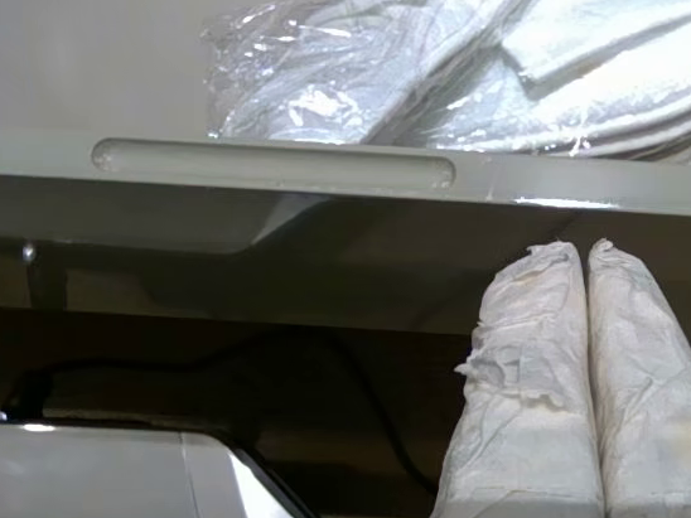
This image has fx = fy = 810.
### Estimate depth: the point at x=197, y=115. A rough figure will do.
Around 0.54 m.

### Give the depth of the point at x=624, y=97 relative to the camera. A rough figure will do.
It's roughly 0.44 m from the lens.

### Please estimate how far the point at x=639, y=166 lies from the point at x=197, y=115. A rough figure will do.
roughly 0.34 m

### For this image, determine the depth of the point at x=544, y=126. A rough figure will do.
0.45 m.

### Please determine how far apart the point at x=443, y=18 and the point at x=320, y=396 are. A rough figure will do.
approx 0.51 m

### Which has the lower depth value, the point at x=320, y=396 or the point at x=443, y=18?
Looks like the point at x=443, y=18.

